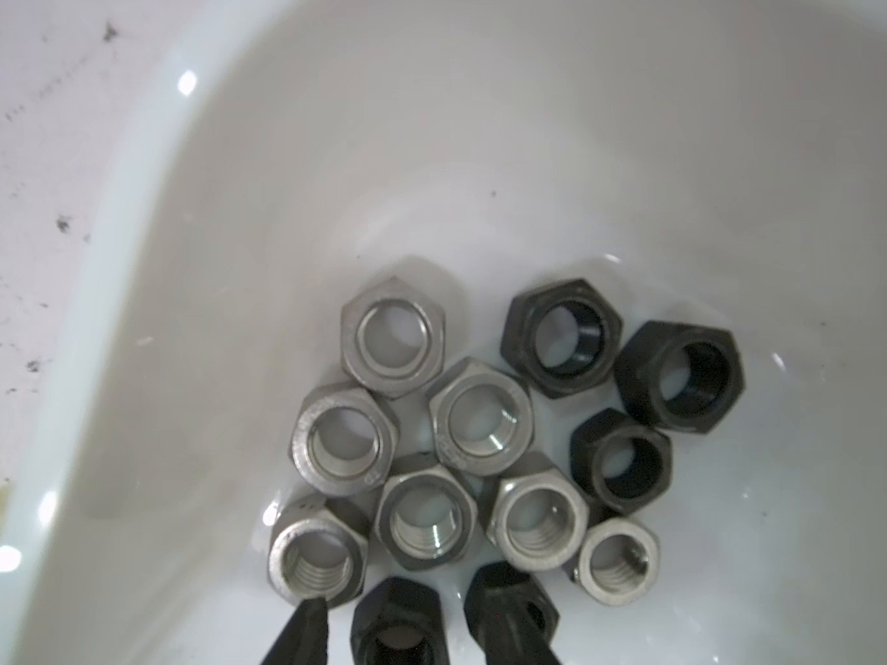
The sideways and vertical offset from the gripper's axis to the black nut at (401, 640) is 1 millimetre to the left and 23 millimetres down.
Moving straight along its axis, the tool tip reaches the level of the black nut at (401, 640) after 12 millimetres.
